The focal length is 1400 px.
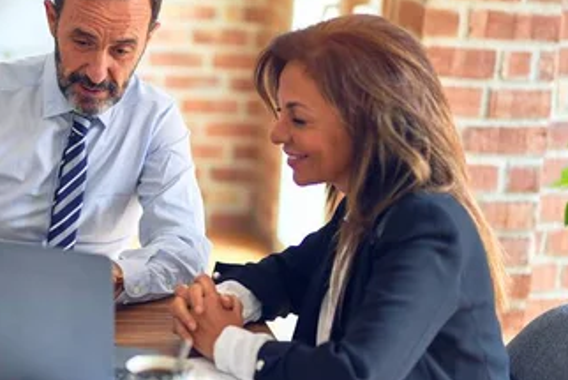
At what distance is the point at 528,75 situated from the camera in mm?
3173

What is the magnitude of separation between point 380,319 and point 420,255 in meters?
0.10

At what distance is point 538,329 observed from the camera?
6.49 feet

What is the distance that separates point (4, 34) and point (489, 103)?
265 cm

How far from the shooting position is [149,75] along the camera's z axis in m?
5.14

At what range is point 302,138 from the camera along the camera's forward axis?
184 centimetres

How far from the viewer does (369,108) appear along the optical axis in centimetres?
180

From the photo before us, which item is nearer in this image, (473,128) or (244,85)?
(473,128)

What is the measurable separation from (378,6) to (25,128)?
1.39 m

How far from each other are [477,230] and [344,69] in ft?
0.87

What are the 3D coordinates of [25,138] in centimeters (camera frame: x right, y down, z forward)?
(-45, -9, 243)

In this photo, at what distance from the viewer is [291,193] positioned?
493 cm

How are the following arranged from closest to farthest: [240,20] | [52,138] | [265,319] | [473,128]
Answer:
1. [265,319]
2. [52,138]
3. [473,128]
4. [240,20]

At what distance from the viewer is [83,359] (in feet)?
5.26

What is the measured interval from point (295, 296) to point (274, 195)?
2970 mm

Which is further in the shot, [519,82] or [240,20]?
[240,20]

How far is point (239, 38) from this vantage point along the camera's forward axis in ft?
17.2

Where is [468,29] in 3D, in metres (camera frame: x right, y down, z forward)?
(0.41, -0.35, 3.13)

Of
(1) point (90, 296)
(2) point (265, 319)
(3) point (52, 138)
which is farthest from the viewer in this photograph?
(3) point (52, 138)

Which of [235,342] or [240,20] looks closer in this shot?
[235,342]

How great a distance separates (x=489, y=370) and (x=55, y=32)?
1.03 m

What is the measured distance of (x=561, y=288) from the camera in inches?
135

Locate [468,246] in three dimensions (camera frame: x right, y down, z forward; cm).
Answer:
(23, 7, 174)
